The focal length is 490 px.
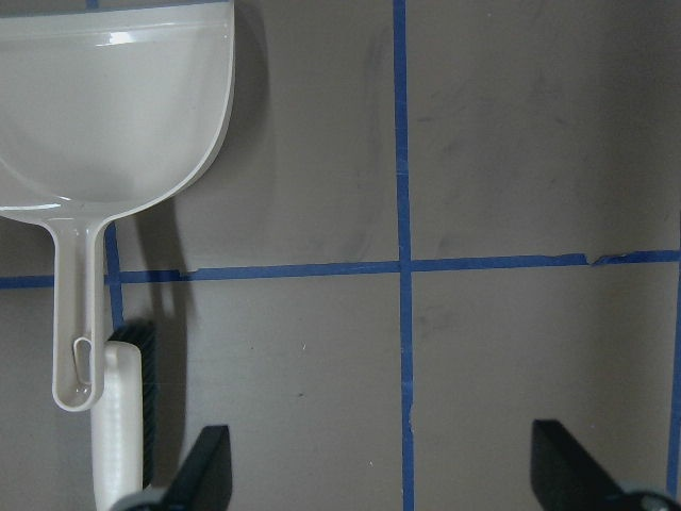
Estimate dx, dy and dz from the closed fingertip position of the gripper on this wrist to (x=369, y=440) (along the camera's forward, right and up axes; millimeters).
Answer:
(269, 12, -101)

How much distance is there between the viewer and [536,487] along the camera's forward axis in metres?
0.143

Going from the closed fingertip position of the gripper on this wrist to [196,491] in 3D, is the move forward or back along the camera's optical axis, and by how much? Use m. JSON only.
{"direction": "back", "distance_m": 0.048}

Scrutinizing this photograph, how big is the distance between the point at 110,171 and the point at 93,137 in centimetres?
3.0

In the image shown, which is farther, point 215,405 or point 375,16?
point 215,405

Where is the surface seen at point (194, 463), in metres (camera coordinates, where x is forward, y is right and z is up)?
(0.122, -0.036, -0.051)

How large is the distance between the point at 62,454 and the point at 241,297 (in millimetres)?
210

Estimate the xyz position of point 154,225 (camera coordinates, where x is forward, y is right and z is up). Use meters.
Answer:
(0.410, -0.155, 0.026)

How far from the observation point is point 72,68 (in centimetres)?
39.1

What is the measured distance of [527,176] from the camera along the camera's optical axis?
0.406 meters

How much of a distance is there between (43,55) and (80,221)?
151mm

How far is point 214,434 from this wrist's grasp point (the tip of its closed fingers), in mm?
54

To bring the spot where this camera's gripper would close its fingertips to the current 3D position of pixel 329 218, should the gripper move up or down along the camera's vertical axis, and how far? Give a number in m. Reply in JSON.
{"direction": "up", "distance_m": 0.089}

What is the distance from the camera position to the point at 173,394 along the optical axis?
16.71 inches

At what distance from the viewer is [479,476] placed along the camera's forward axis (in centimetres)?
43.3

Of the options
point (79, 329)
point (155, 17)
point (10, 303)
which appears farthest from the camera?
point (10, 303)

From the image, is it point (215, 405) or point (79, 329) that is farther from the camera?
point (215, 405)

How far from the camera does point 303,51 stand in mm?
396

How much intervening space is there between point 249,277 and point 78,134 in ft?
0.590

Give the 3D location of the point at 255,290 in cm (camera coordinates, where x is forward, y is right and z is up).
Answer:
(41.5, -7.2, -2.8)

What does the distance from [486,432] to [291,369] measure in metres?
0.179

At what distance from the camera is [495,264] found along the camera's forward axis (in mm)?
414

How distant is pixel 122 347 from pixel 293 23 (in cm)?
28.2

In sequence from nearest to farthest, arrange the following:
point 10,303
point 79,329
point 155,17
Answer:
point 79,329 → point 155,17 → point 10,303

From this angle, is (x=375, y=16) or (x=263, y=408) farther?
(x=263, y=408)

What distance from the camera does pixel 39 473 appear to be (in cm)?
43.0

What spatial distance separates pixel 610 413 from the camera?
0.428 metres
